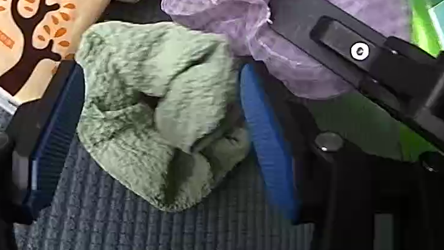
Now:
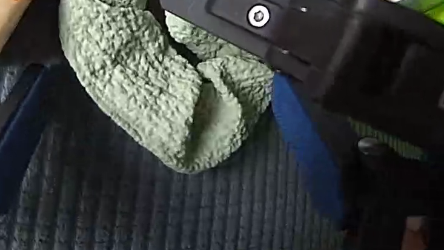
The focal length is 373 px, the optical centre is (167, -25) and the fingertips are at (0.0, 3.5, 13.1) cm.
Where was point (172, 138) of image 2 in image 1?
[153, 185]
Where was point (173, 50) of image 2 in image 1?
[155, 127]
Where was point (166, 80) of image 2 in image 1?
[149, 146]
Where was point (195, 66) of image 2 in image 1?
[171, 137]
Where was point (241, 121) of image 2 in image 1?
[210, 174]
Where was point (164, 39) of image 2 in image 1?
[151, 120]
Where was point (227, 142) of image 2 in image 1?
[200, 190]
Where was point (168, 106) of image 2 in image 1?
[149, 163]
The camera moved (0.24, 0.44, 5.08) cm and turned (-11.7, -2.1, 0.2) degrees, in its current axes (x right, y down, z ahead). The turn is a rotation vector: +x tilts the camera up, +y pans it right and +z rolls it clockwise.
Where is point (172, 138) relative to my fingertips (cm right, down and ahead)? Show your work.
In image 1: (153, 185)
Lens distortion: too large to triangulate
Depth by eye ≈ 11.1 cm
Right of the camera ≈ 0.2 cm
Down from the camera ≈ 5.2 cm
From the fingertips = (right, down, depth) - fingertips = (0.2, 5.2, 11.1) - (0.0, 3.5, 13.1) = (0.2, 1.7, -2.0) cm
Would the fingertips close on that exact spot? maybe
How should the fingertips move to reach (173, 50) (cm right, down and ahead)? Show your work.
In image 1: (155, 127)
Lens distortion: too large to triangulate
Depth by eye ≈ 13.1 cm
Right of the camera = (x - centre x) · depth / focal length = (173 - 167) · 13.1 / 373 = 0.2 cm
Down from the camera = (y - centre y) · depth / focal length = (50 - (-25)) · 13.1 / 373 = 2.6 cm
From the fingertips = (right, down, depth) - fingertips = (0.2, 2.6, 13.1) - (0.0, 3.5, 13.1) = (0.2, -0.9, 0.0) cm
Would the fingertips close on that exact spot? yes
